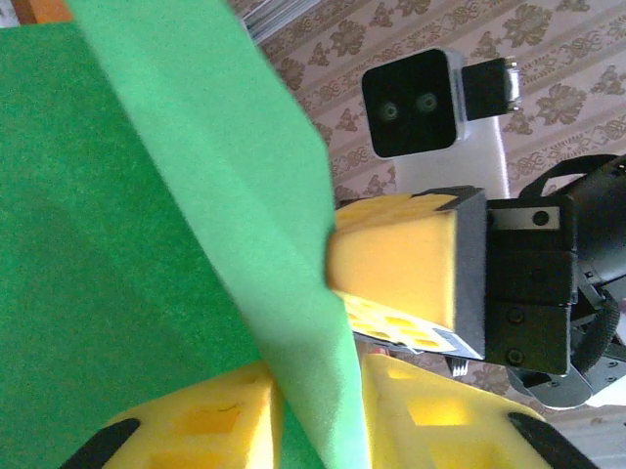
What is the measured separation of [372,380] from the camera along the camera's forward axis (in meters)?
0.078

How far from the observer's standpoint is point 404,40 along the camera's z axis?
683 mm

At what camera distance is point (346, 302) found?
106 mm

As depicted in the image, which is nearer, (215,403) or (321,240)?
(215,403)

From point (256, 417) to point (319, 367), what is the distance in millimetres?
32

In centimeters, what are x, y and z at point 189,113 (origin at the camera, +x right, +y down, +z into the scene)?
(-2.4, -2.3, 7.2)

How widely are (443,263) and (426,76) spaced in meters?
0.094

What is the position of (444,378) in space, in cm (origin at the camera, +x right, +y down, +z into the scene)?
(2.6, 2.9, 7.7)

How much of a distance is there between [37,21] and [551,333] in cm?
38.8

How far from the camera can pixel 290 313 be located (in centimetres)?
8.9

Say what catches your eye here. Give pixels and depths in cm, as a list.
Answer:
- paper (245, 225): 8.0 cm

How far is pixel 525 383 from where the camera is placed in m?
0.239

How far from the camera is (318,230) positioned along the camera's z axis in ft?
0.324

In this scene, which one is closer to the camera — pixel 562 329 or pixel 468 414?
pixel 468 414

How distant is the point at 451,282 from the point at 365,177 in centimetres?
65.4

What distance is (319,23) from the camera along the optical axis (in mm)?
737

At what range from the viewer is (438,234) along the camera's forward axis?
10.2 cm

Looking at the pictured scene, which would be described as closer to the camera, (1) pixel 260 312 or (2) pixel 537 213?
(1) pixel 260 312
